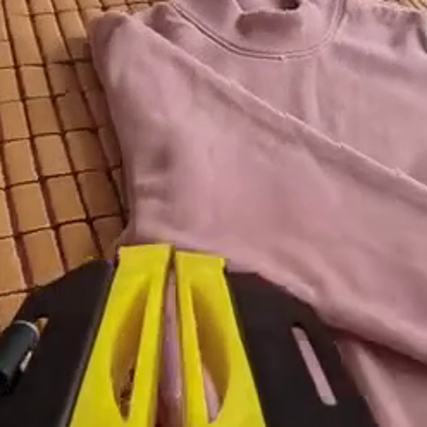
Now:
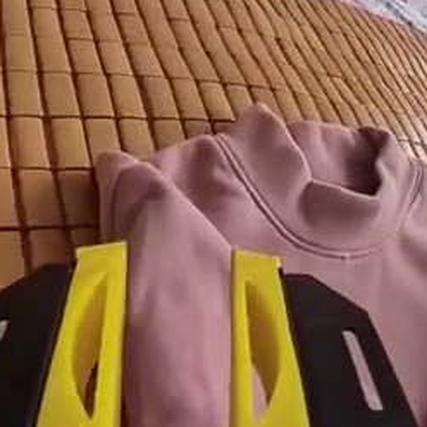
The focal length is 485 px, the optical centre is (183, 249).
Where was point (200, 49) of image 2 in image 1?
out of view
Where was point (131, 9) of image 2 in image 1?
out of view
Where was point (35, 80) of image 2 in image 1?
out of view
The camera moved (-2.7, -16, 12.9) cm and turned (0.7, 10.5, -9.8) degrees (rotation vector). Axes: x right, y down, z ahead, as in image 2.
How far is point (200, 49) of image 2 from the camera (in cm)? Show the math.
In image 1: out of view, so can't triangulate
Depth by eye ≈ 37.7 cm
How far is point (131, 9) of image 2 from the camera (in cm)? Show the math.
In image 1: out of view, so can't triangulate
Depth by eye ≈ 37.0 cm
